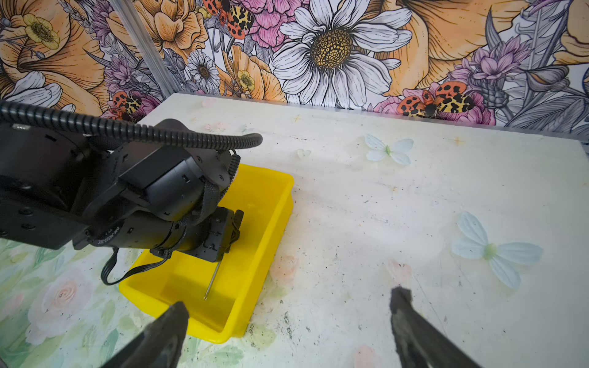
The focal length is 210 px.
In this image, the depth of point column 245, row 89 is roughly 69.1 cm.
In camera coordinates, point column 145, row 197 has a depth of 15.7 cm.
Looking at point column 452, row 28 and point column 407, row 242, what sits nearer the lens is point column 407, row 242.
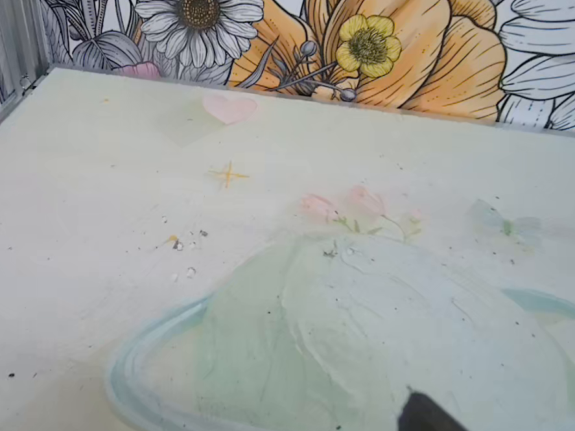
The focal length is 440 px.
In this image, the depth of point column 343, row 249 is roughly 30.2 cm.
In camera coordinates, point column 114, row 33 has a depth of 43.0 cm.
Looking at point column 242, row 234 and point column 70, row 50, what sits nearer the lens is point column 242, row 234.
